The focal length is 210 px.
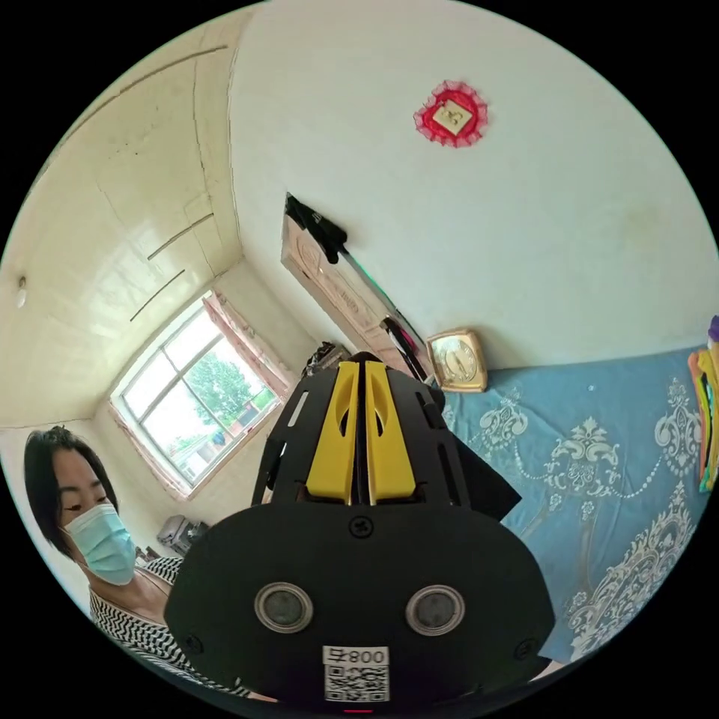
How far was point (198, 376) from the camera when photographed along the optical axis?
8.830 feet

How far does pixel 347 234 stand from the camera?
1036 millimetres

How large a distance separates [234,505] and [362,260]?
3432 millimetres

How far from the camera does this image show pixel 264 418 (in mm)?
2691

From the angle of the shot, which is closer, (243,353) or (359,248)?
(359,248)

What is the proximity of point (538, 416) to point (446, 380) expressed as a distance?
0.578 metres

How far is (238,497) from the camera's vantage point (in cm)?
235.4

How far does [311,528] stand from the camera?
0.143 ft

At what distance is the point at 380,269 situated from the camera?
108.5 cm

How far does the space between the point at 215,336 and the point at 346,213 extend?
2.929 m

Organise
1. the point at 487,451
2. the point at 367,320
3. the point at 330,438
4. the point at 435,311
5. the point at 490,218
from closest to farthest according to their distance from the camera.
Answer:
the point at 330,438, the point at 490,218, the point at 487,451, the point at 435,311, the point at 367,320

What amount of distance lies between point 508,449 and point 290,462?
2.503ft

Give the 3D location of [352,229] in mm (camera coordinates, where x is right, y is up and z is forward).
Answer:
(-56, 730, 986)

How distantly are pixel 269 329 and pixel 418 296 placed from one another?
2.439 metres

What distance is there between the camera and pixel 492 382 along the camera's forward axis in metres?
0.887

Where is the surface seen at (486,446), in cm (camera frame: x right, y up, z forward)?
(45.2, -29.1, 65.5)

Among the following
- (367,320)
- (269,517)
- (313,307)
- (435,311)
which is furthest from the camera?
(313,307)

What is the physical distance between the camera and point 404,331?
1259 mm

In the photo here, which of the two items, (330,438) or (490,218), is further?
(490,218)

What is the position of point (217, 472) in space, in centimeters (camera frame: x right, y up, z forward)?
(-212.2, -155.8, 239.1)

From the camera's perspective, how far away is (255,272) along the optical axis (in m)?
2.858

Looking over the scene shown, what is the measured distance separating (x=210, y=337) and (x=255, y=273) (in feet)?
4.000

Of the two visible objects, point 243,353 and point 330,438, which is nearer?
point 330,438
